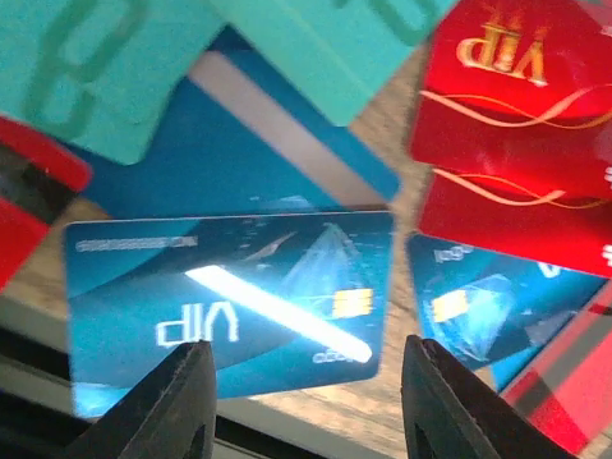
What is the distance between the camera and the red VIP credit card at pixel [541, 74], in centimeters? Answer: Approximately 14.3 centimeters.
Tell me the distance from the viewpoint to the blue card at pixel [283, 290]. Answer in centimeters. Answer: Approximately 13.7 centimeters.
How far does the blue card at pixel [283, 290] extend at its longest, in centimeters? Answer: Approximately 8.5 centimeters.
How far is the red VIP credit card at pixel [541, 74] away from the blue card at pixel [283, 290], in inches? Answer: Approximately 3.8 inches.
